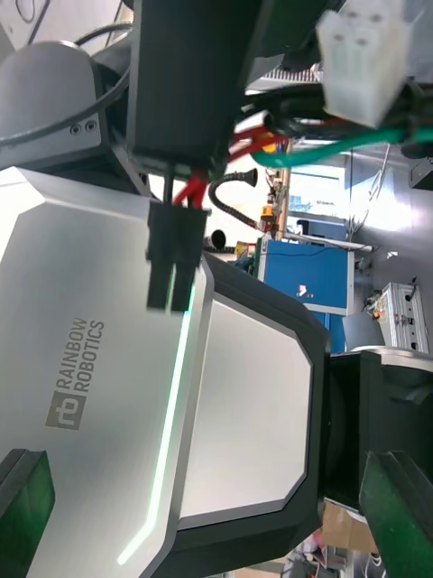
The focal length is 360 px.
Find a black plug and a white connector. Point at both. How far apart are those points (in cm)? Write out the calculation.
Black plug: pixel (175, 239), depth ≈ 8.1 cm
White connector: pixel (364, 57), depth ≈ 6.2 cm
Offset in the image plane ≈ 4.6 cm
Depth offset = 8.1 - 6.2 = 1.9 cm
Total distance = sqrt(offset in the image plane^2 + depth offset^2) = sqrt(4.6^2 + 1.9^2) = 5.0 cm
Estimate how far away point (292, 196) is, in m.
3.788
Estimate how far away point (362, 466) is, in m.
0.286
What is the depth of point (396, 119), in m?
0.077
